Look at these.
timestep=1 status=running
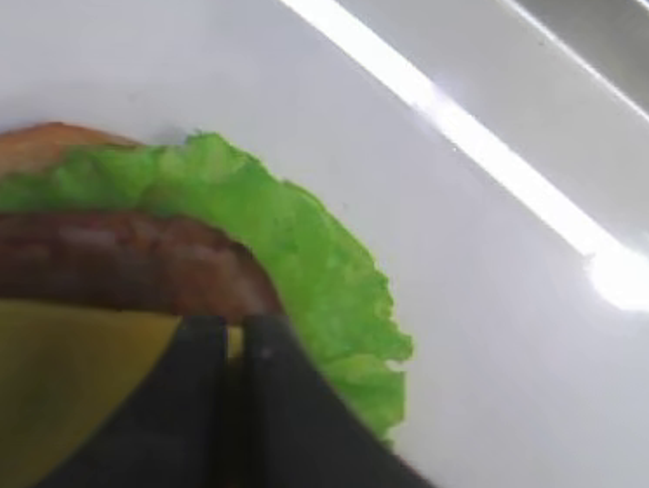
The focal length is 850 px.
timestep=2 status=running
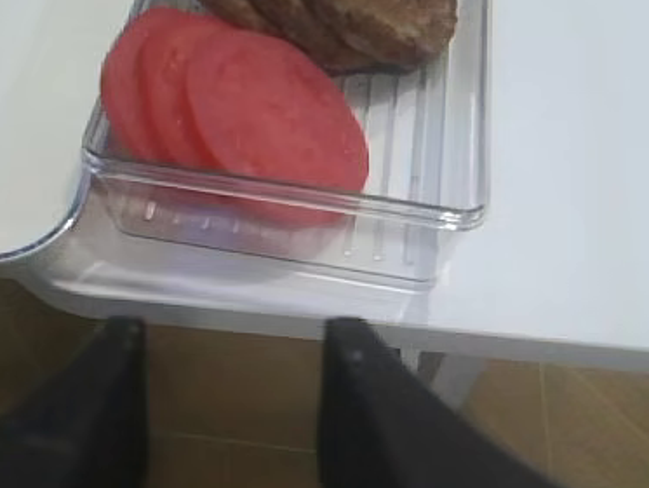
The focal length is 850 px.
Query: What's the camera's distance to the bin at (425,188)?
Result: roughly 337 mm
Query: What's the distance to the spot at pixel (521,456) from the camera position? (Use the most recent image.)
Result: roughly 1149 mm
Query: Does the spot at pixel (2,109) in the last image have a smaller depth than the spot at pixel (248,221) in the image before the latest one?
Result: nope
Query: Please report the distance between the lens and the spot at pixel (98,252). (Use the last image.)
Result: roughly 306 mm
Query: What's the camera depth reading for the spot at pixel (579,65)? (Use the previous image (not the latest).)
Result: roughly 206 mm
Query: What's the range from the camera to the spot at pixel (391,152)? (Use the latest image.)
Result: roughly 345 mm
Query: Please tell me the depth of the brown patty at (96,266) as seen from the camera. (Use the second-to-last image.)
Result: roughly 159 mm
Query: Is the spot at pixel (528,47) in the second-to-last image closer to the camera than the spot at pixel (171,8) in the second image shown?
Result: yep
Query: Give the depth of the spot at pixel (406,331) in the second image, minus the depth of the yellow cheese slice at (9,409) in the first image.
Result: 173 mm
